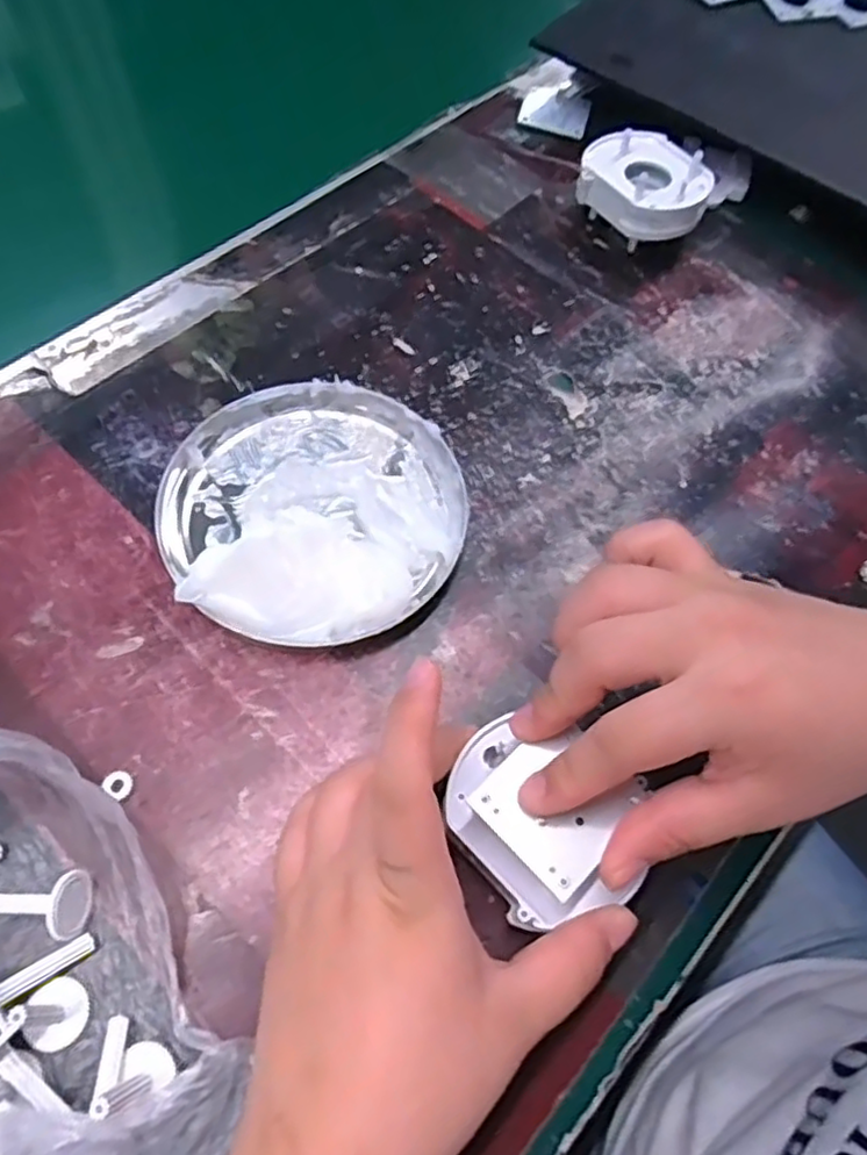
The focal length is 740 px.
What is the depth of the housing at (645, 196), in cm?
41.6
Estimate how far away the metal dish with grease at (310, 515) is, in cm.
31.7
